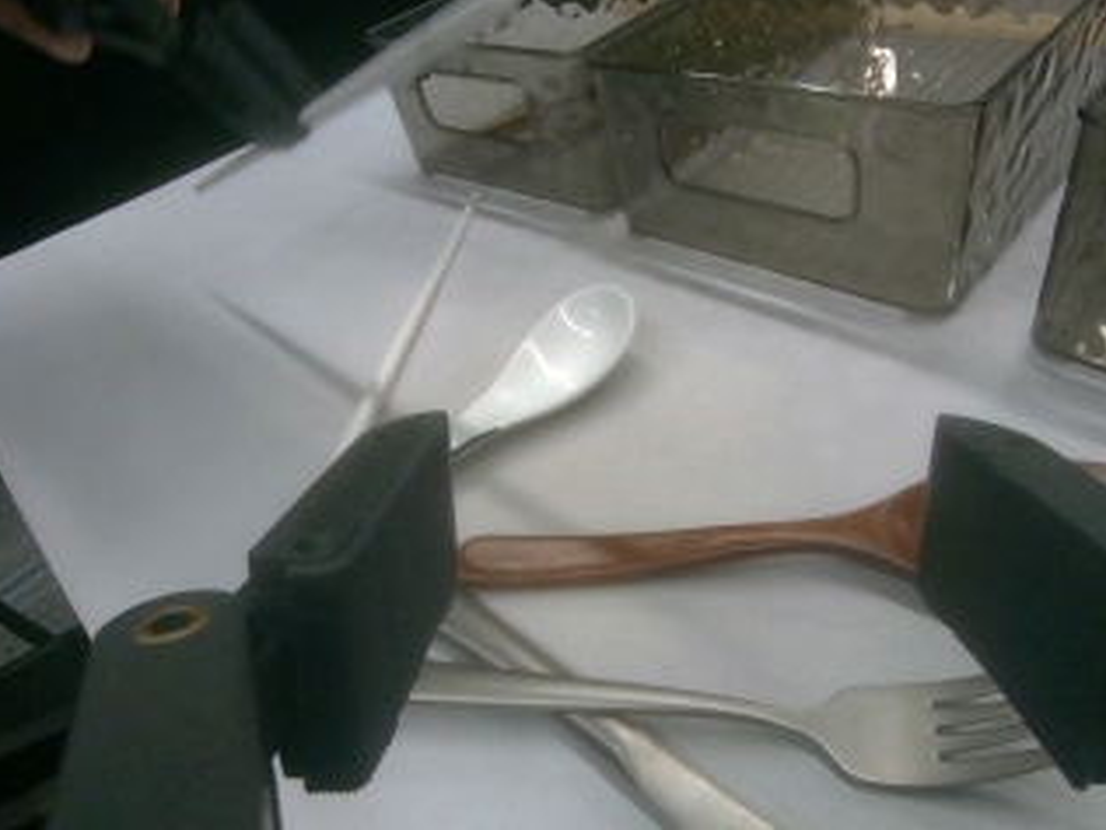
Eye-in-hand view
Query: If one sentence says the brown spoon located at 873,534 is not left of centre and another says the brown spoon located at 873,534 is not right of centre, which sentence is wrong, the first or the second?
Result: The second.
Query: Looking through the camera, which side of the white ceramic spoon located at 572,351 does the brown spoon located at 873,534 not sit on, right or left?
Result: Left.
